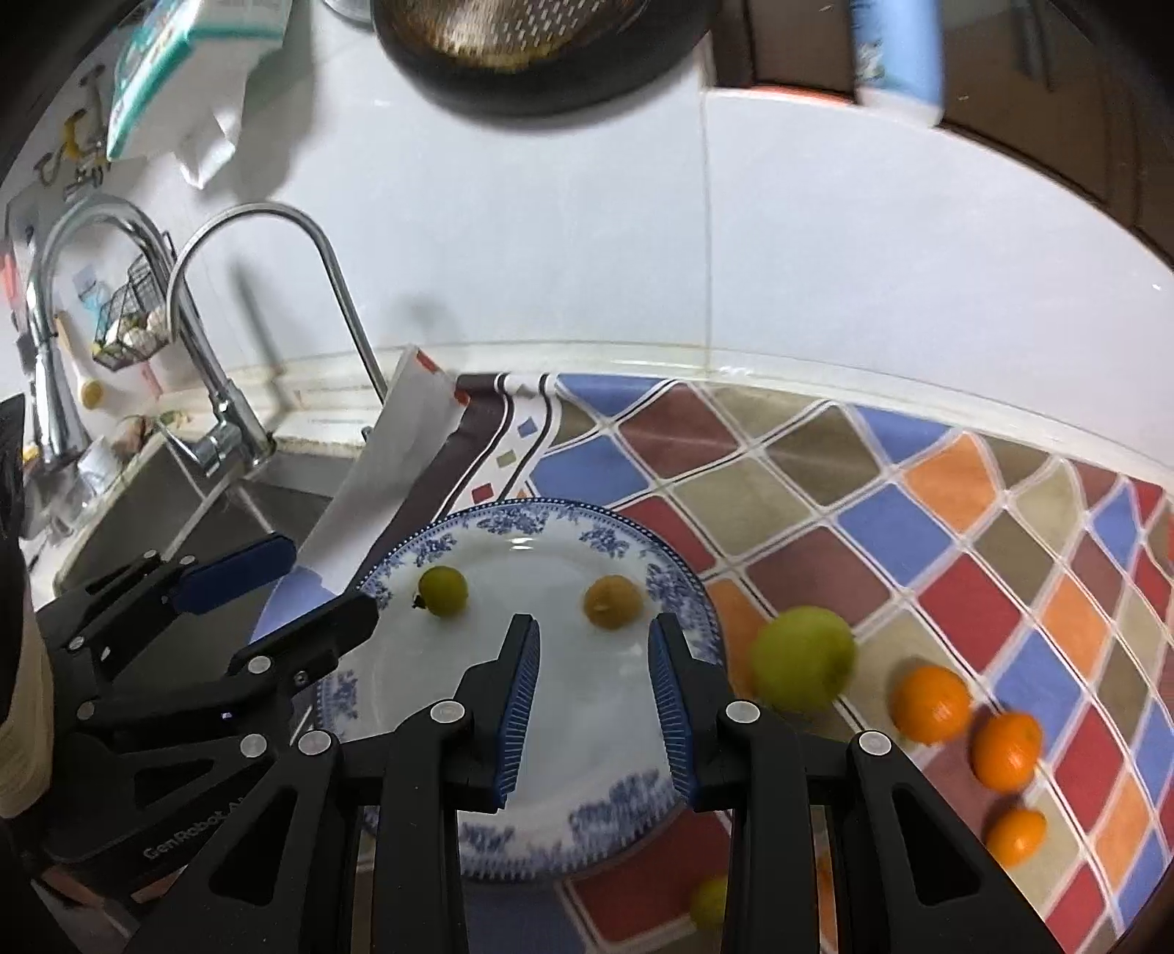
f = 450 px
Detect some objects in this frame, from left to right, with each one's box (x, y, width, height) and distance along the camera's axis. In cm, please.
- blue and white plate: [318, 499, 405, 381], 17.2 cm
- small green fruit: [418, 566, 50, 52], 23.3 cm
- small brown fruit: [583, 575, 60, 55], 22.3 cm
- small green fruit: [750, 606, 106, 107], 16.4 cm
- orange fruit: [890, 665, 81, 80], 14.4 cm

